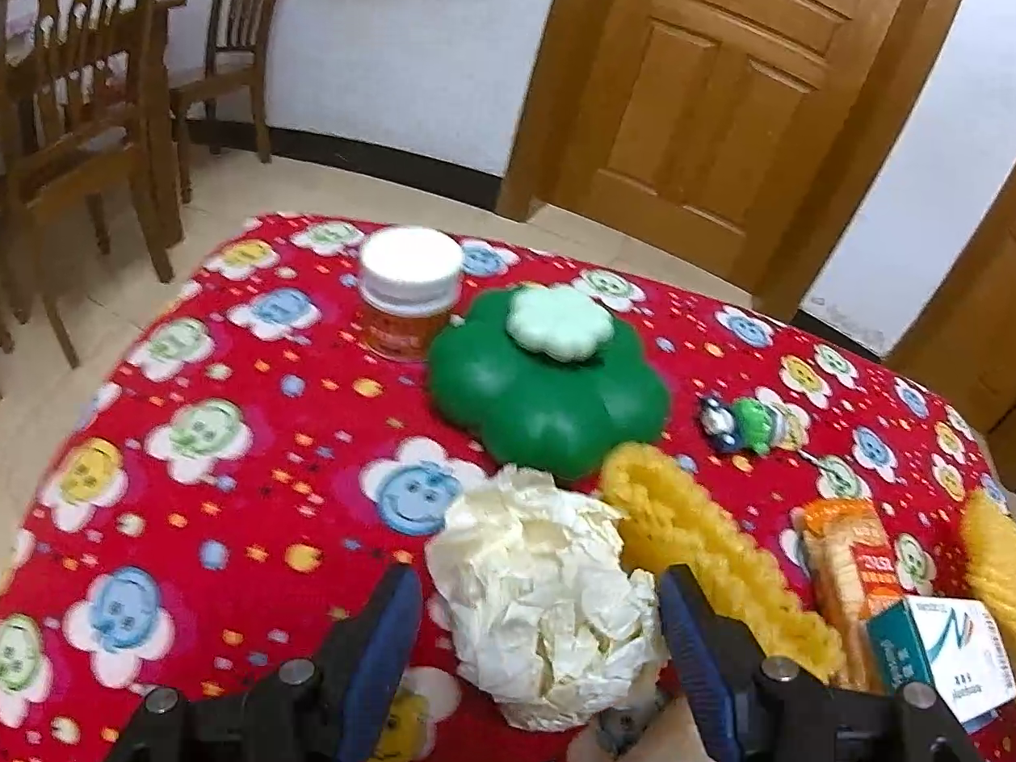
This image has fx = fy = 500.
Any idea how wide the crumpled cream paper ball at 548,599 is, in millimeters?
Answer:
41
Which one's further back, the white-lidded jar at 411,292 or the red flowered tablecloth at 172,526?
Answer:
white-lidded jar
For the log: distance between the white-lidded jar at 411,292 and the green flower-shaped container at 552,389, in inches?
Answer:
2.5
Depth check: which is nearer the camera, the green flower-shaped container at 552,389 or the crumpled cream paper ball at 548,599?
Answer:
crumpled cream paper ball
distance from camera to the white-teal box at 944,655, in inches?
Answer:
4.4
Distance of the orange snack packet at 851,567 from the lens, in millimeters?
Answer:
159
